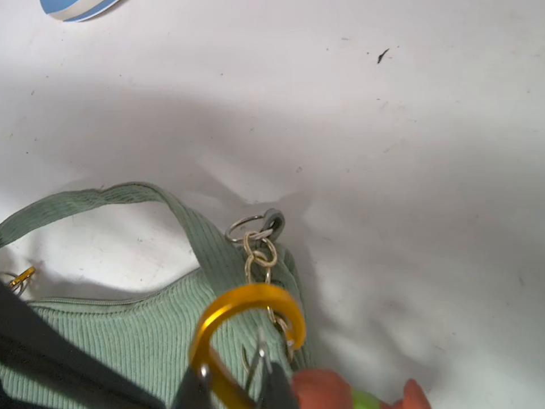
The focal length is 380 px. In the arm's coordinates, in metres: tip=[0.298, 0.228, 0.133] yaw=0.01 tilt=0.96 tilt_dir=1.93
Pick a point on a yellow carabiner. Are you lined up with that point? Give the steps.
Yellow carabiner: at (225, 382)
Spot straight below the gripper: (235, 382)
Gap right in the picture ≈ 0.001 m
Gap up in the picture ≈ 0.000 m
Picture right, in the arm's axes = (cos(yaw), sin(yaw)) = (cos(0.01), sin(0.01)) = (1.000, 0.010)
Picture up, in the arm's axes = (-sin(yaw), cos(yaw)) = (-0.010, 1.000)
Move = gap right * picture right + gap up * picture up = 0.001 * (1.000, 0.010) + 0.000 * (-0.010, 1.000) = (0.001, 0.000) m
Target = tip + move = (0.298, 0.228) + (0.001, 0.000) = (0.299, 0.228) m
Length of the move = sqrt(0.001^2 + 0.000^2) = 0.001 m
Lined up (within 0.02 m)? 0.001 < 0.02, so yes
